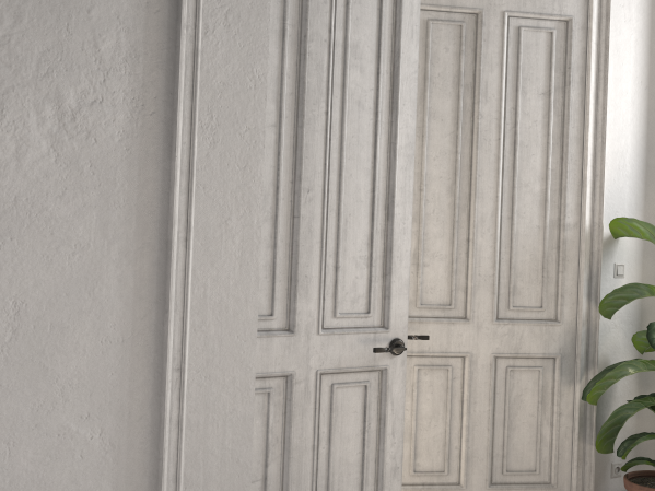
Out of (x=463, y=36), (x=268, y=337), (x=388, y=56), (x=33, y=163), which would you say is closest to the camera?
(x=33, y=163)

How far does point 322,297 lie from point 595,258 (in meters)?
1.64

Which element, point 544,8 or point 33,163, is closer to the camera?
point 33,163

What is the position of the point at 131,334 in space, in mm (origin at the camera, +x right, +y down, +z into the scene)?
(-758, 342, 3833)

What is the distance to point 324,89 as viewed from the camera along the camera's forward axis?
423 cm

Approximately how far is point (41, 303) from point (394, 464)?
5.90ft

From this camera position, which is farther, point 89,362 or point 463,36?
point 463,36

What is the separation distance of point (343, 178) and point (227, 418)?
45.2 inches

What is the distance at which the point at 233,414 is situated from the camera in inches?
160

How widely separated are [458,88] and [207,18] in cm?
155

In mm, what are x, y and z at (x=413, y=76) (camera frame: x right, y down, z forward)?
(402, -789, 4472)

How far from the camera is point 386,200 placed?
4.45 m

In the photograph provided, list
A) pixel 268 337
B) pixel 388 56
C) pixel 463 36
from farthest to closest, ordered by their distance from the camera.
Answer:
pixel 463 36 → pixel 388 56 → pixel 268 337

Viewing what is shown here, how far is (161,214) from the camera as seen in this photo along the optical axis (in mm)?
3869

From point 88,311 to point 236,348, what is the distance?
64 centimetres

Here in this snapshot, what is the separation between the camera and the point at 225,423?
13.3 ft

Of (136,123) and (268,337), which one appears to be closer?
(136,123)

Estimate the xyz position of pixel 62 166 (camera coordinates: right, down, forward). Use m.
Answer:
(-0.98, -0.30, 3.67)

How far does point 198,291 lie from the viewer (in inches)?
156

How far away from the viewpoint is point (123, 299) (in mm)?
3809

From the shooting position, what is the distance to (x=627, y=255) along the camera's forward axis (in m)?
5.20

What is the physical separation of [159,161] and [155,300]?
547 millimetres

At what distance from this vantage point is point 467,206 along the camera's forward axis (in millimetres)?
4978
